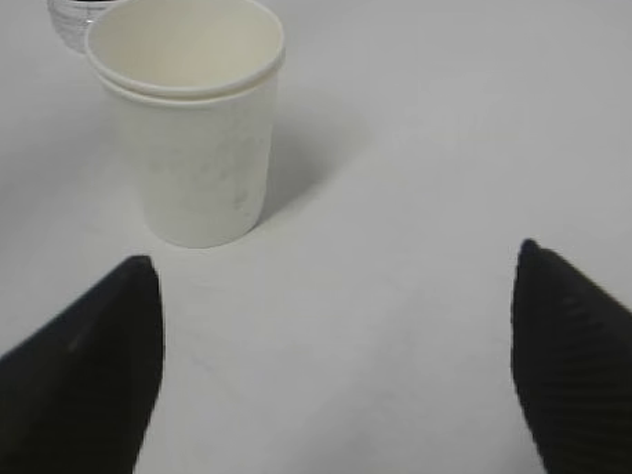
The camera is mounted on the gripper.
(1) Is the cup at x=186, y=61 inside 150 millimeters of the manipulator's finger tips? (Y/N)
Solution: N.
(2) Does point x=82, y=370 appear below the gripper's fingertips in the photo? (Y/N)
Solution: Y.
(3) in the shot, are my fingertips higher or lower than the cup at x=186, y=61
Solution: Lower.
